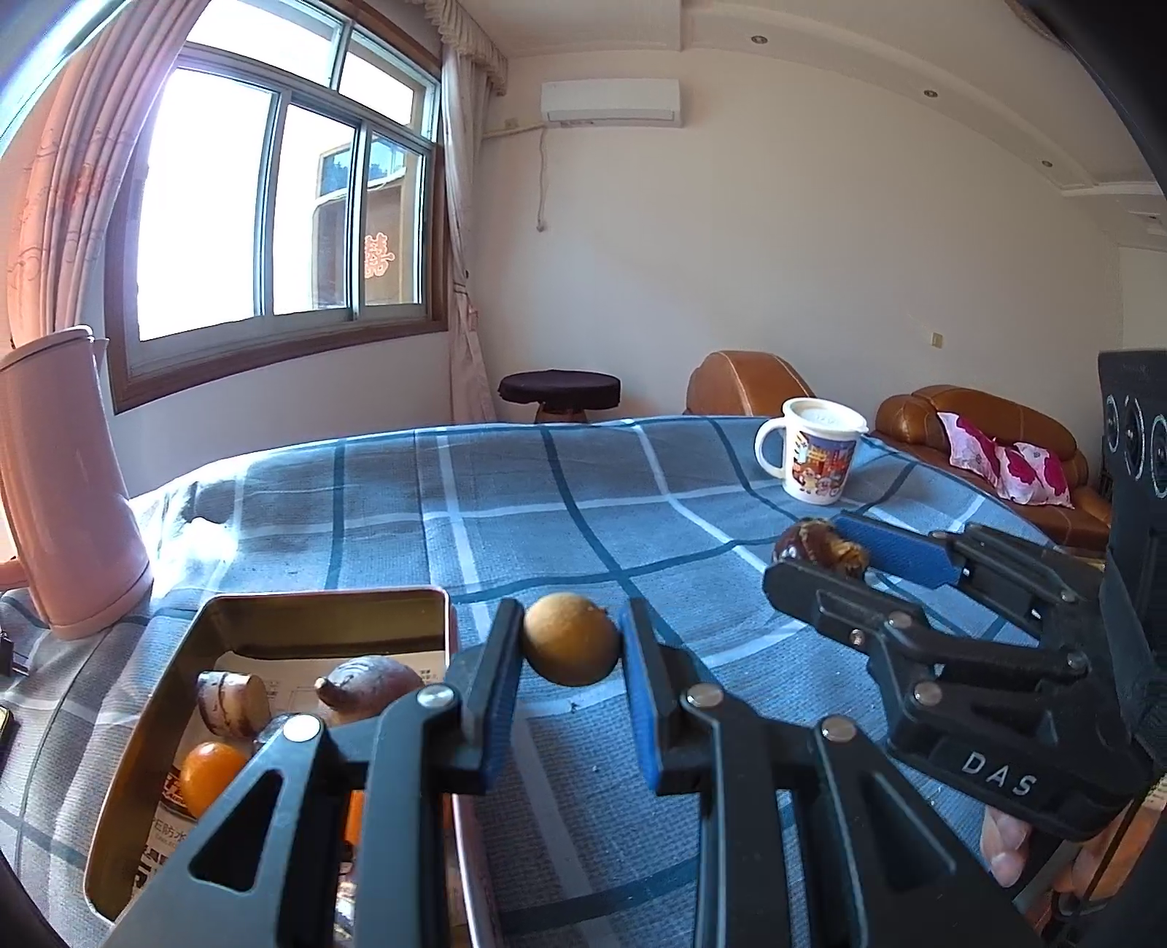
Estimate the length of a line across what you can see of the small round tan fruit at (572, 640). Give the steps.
Actual span: about 2.4 cm
Edges: (572, 592), (572, 687)
Apparent span = 687 - 592 = 95 px
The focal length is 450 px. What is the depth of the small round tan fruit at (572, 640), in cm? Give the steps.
Distance from the camera = focal length * actual span / apparent span = 450 * 2.4 / 95 = 11.4 cm
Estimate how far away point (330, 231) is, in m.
1.353
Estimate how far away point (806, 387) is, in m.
1.305
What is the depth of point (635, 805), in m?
0.153
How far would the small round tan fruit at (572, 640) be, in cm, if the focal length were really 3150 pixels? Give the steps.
Distance from the camera = focal length * actual span / apparent span = 3150 * 2.4 / 95 = 79.6 cm
